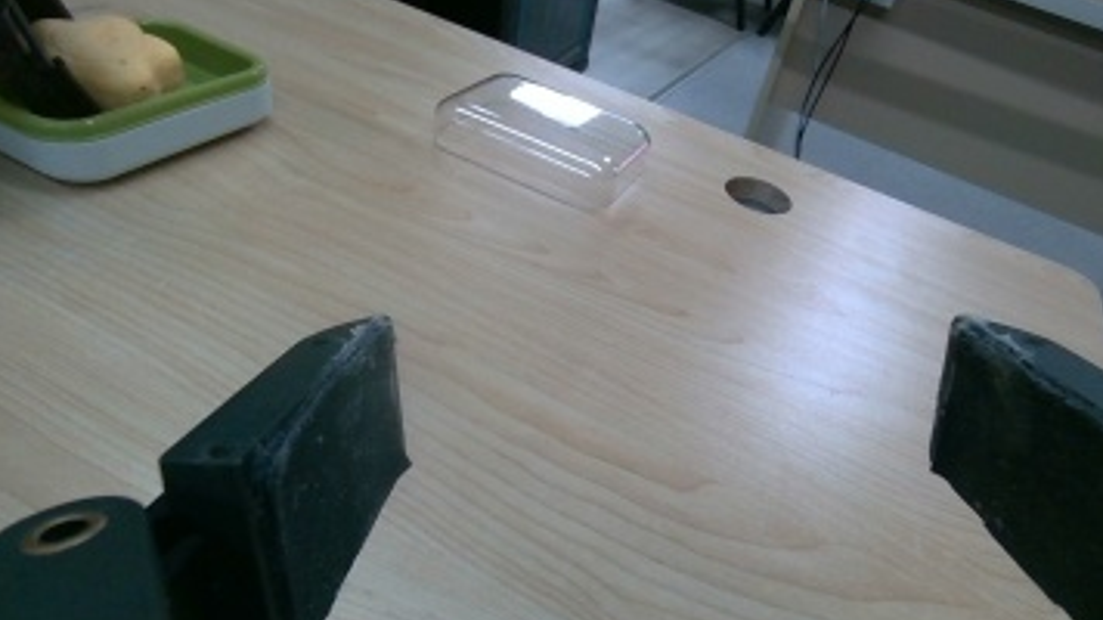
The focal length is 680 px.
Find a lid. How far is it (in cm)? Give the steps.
Location: (546, 137)
Edge pixels: (447, 98), (639, 178)
Span in the image = √((639 - 447)² + (178 - 98)²) = 208 px
True span ≈ 13.4 cm
Distance from the camera = focal length × true span / span in the image = 680 × 13.4 / 208 = 43.8 cm
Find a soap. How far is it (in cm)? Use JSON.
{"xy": [106, 54], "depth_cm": 33.2}
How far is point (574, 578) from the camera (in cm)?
23.1
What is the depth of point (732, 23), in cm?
303.4
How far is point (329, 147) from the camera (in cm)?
41.3
